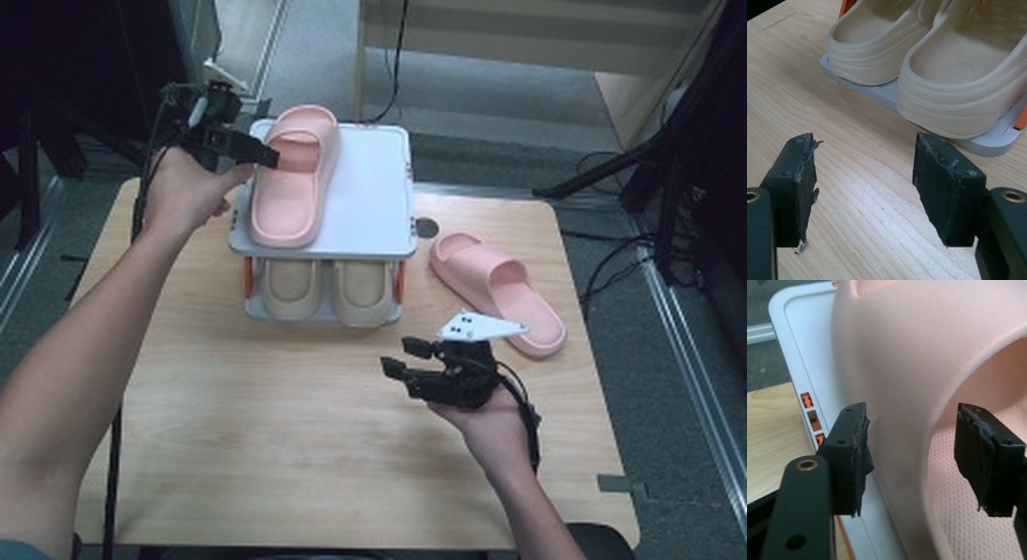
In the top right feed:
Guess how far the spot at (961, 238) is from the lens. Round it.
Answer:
8 centimetres
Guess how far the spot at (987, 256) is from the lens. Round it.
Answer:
7 centimetres
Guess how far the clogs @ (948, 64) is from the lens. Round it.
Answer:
24 centimetres
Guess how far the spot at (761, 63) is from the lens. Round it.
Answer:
35 centimetres
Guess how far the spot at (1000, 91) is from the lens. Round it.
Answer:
20 centimetres
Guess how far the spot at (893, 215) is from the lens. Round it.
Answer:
20 centimetres
